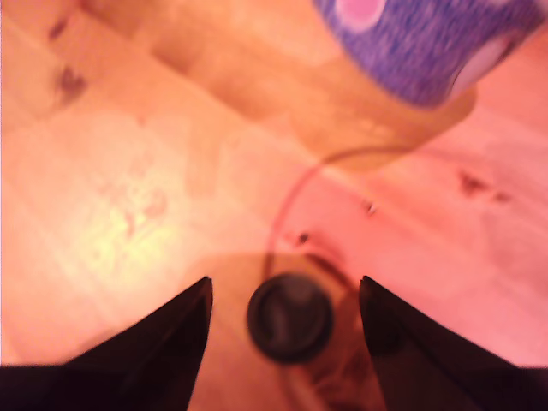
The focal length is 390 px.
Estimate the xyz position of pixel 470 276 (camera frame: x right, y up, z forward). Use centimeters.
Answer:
(9.1, -3.5, 18.7)

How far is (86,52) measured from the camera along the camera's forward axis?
12.26 inches

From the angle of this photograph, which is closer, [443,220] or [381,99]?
[443,220]

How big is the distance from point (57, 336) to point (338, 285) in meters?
0.149

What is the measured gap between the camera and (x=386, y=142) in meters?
0.229

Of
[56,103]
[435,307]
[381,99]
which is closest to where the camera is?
[435,307]

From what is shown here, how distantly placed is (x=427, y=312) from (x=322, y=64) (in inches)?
6.78

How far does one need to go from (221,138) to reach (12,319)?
156 millimetres

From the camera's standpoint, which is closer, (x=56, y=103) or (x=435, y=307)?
(x=435, y=307)

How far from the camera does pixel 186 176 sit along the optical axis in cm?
24.0

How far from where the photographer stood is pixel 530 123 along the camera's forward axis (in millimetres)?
219

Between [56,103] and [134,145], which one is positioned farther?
[56,103]

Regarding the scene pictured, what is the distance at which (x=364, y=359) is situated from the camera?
0.176m

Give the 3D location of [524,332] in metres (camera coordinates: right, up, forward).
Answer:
(0.108, -0.057, 0.173)

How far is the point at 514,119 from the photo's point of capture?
22.2 cm

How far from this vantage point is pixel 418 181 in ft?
0.702

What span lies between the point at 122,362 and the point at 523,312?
173mm

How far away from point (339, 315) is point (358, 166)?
8.6 cm

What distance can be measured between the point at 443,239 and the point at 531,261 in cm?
4.0

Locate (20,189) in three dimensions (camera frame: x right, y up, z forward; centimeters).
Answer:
(-16.9, 1.0, 25.7)

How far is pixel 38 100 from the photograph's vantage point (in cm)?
29.4

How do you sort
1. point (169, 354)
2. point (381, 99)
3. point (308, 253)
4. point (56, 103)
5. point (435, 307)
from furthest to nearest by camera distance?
point (56, 103) → point (381, 99) → point (308, 253) → point (435, 307) → point (169, 354)

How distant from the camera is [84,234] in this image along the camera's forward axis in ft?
0.763
